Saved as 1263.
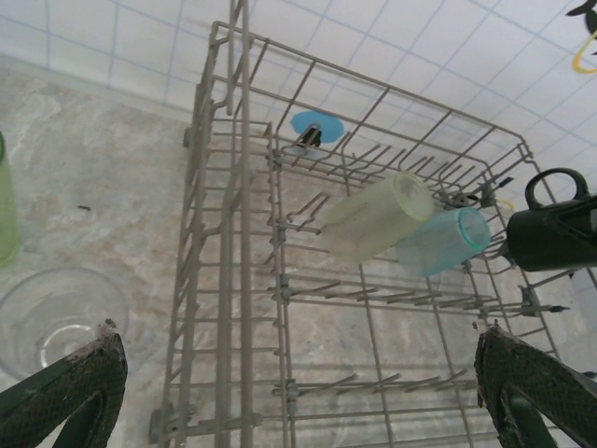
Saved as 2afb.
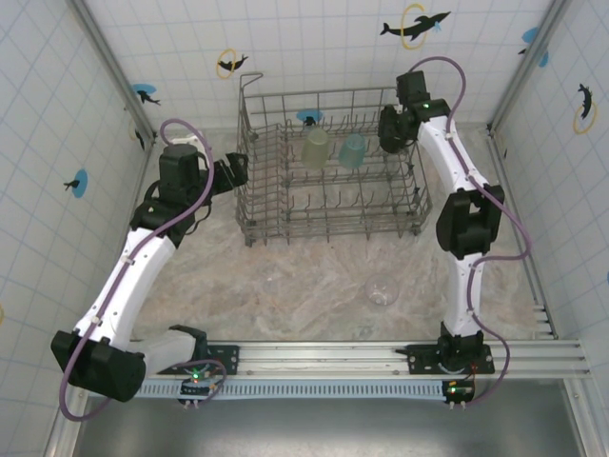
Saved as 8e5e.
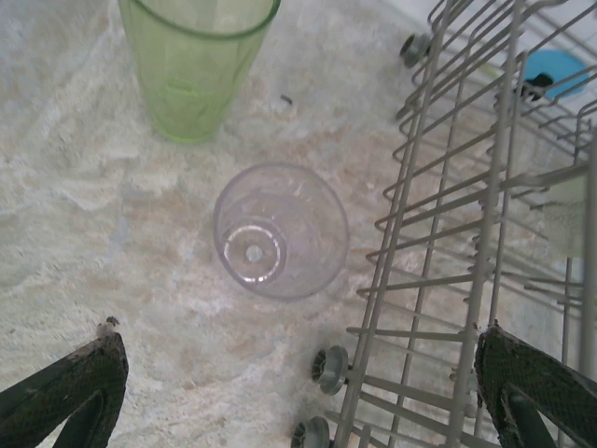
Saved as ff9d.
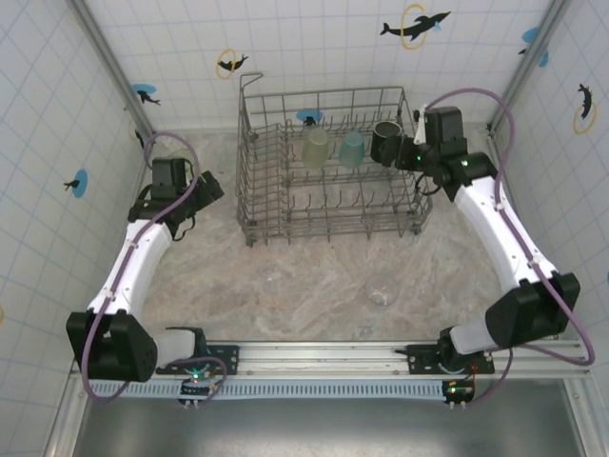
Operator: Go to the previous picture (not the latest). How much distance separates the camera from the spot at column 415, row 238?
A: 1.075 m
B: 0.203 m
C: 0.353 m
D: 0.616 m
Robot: C
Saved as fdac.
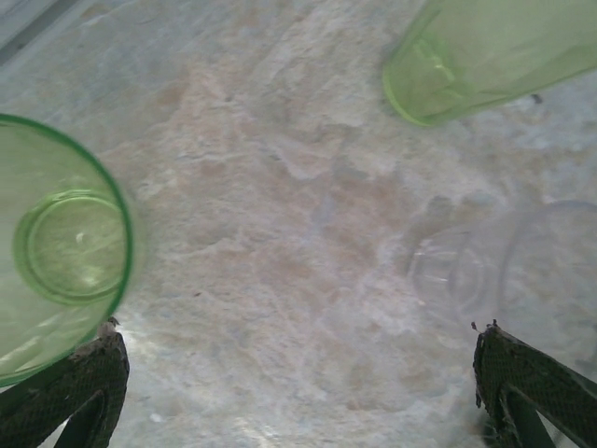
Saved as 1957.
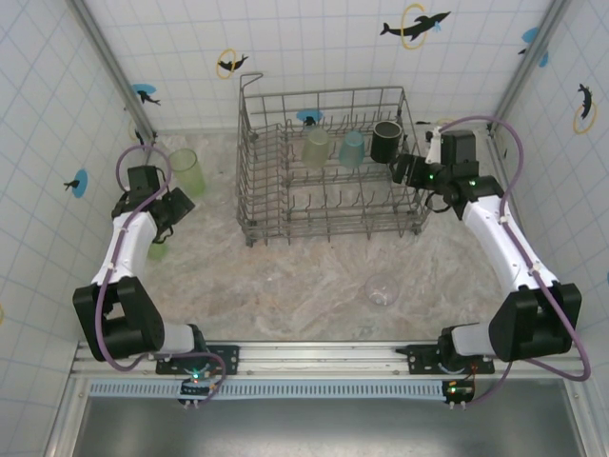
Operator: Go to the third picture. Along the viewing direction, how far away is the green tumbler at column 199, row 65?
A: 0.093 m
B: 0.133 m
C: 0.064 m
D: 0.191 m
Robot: D
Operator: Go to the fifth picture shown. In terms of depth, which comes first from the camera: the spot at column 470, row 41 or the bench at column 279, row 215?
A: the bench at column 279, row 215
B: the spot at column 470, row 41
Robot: B
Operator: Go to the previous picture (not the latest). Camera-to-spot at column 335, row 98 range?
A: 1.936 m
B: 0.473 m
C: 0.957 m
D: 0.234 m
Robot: D
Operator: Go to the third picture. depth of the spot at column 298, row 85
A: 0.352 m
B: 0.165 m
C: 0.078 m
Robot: A
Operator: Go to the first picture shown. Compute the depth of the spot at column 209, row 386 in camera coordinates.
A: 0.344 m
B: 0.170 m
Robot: A
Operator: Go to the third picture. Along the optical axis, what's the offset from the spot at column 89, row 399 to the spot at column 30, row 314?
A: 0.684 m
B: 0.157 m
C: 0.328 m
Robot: B
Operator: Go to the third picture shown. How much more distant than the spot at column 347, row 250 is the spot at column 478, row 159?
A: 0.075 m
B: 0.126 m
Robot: A
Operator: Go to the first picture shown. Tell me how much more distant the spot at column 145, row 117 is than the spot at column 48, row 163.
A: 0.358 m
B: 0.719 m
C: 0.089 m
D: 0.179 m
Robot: C
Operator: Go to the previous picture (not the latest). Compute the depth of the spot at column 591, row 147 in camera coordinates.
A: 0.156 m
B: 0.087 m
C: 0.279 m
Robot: C
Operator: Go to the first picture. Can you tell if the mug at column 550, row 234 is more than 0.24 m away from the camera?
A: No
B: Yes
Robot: B
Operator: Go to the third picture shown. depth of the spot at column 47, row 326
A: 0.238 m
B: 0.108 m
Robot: A
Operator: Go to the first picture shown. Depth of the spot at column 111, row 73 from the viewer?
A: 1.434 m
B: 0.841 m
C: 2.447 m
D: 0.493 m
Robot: D
